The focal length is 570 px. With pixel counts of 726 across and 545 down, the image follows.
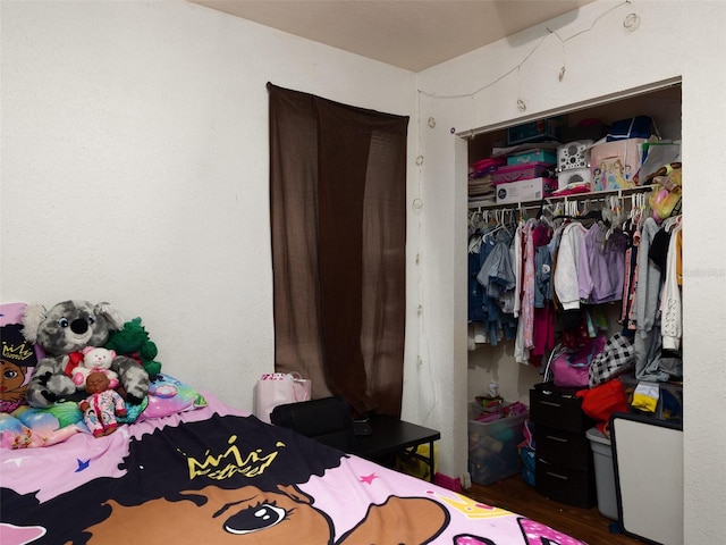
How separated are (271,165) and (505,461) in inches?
97.9

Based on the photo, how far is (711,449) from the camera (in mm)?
2471

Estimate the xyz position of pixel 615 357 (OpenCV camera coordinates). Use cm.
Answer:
(149, 50, 336)

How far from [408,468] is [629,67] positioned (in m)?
2.56

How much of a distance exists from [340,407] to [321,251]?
88 centimetres

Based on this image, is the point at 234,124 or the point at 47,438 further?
the point at 234,124

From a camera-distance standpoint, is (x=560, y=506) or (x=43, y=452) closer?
(x=43, y=452)

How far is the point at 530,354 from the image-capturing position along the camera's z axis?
384 cm

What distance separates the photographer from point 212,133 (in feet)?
9.45

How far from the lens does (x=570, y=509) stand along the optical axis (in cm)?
337

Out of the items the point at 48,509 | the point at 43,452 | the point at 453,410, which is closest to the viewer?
the point at 48,509

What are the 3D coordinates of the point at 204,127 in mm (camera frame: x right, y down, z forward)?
(-792, -724, 2855)

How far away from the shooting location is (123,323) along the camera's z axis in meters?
2.46

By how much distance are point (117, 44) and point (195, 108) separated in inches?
17.1

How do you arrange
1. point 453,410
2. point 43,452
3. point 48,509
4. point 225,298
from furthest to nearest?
point 453,410, point 225,298, point 43,452, point 48,509

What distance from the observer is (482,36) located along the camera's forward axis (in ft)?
10.8

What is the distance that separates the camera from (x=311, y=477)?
5.99 feet

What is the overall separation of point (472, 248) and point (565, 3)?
168cm

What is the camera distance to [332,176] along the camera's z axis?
3318mm

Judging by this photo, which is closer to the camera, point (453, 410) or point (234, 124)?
point (234, 124)

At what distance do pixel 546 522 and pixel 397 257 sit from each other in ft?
5.78

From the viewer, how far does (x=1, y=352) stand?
2.17 m

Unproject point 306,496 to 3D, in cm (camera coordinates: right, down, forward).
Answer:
(-16, 66, 167)
